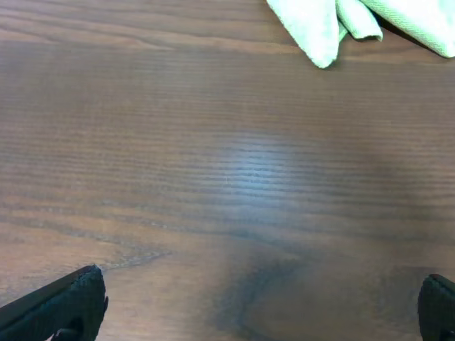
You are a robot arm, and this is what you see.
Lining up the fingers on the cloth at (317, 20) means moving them 1.9 inches right and 3.1 inches up.
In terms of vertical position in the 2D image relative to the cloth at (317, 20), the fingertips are further down.
